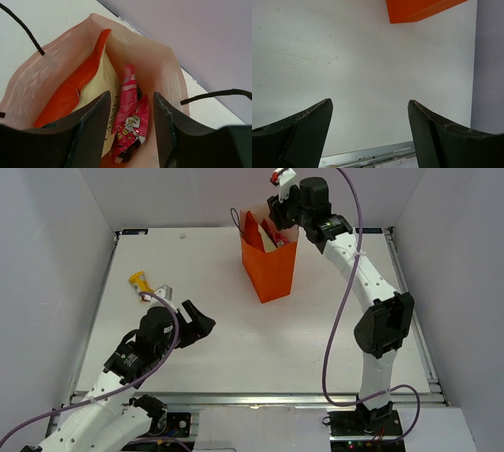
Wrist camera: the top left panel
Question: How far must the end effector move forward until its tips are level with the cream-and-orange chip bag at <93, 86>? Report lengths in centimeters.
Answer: 3.9 centimetres

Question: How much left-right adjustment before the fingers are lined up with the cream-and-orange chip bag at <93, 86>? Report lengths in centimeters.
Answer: 4.9 centimetres left

